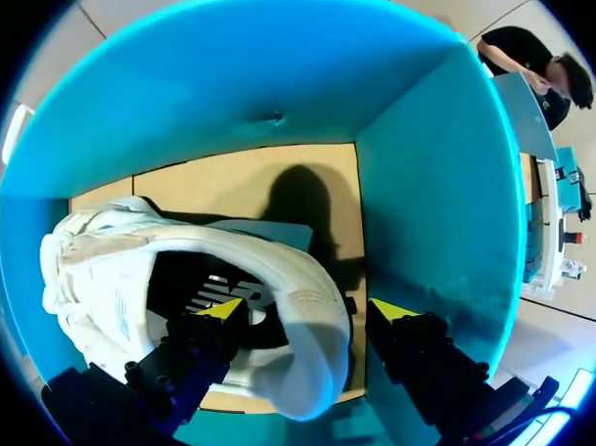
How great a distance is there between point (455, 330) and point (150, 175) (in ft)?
0.80

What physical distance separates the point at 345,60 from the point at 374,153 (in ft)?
0.27

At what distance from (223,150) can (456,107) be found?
15.4 cm

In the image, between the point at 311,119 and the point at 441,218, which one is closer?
the point at 441,218

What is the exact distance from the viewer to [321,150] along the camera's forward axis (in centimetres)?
16.5

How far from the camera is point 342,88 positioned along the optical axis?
3.30 inches

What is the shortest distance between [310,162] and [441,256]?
4.79 inches

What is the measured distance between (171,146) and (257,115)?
6.7 centimetres

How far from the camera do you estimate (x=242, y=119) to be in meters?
0.11

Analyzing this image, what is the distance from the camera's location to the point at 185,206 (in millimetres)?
155

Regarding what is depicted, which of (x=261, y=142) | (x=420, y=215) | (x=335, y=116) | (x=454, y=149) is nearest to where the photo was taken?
(x=454, y=149)

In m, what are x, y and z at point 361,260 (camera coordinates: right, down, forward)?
(0.055, 0.033, 0.171)

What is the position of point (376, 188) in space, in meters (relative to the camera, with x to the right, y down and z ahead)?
(0.056, -0.025, 0.139)

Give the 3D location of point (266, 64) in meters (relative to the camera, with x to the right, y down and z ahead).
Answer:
(-0.013, -0.062, 0.062)

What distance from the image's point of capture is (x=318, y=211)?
166 mm

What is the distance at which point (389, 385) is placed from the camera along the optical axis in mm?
123

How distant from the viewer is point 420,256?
0.10 metres

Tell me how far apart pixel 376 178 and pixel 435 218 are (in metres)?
0.06

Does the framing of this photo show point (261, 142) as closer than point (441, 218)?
No

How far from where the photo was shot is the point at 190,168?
0.15 meters

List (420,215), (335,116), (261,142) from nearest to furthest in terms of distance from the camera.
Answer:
(420,215) → (335,116) → (261,142)

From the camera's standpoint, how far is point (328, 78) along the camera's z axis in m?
0.08

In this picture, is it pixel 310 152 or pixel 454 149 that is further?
pixel 310 152
